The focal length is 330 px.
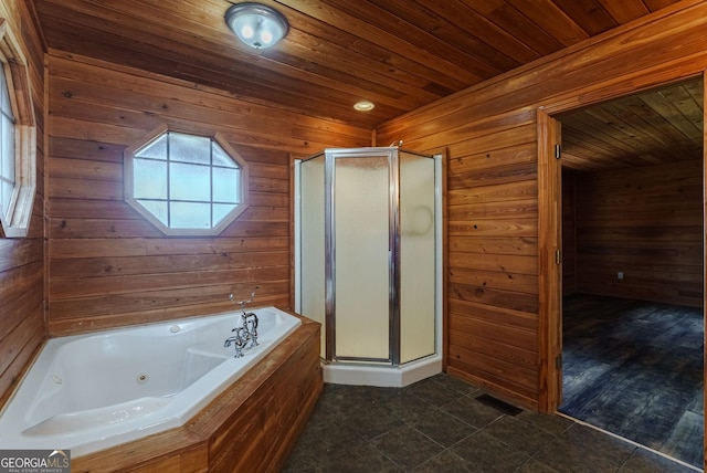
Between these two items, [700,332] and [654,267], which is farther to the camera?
[654,267]

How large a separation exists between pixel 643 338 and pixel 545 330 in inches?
97.1

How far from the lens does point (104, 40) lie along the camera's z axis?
1.85 metres

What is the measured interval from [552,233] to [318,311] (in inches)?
70.7

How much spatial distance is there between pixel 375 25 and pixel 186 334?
7.29 ft

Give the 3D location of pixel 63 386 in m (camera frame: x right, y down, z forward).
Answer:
(-1.43, 0.74, 1.61)

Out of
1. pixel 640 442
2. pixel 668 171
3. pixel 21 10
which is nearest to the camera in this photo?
pixel 21 10

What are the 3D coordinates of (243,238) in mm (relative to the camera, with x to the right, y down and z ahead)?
(-894, 13, 2654)

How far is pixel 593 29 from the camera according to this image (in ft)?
5.74

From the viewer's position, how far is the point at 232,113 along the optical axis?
260cm

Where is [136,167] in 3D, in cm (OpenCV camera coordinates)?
(-150, -48, 225)

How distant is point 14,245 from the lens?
4.67 ft

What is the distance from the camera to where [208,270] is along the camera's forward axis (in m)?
2.50

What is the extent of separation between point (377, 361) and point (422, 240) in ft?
3.39

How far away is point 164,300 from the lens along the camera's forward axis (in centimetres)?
232

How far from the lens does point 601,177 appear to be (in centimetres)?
597

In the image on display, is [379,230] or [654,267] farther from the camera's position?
[654,267]

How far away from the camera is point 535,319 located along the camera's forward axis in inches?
83.7

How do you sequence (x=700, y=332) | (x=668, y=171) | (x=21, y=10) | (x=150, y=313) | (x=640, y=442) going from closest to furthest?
(x=21, y=10) < (x=640, y=442) < (x=150, y=313) < (x=700, y=332) < (x=668, y=171)

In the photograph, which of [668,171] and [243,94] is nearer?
[243,94]

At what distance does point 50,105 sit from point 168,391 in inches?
74.3

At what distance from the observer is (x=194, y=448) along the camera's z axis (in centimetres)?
101

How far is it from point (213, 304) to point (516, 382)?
7.42 ft
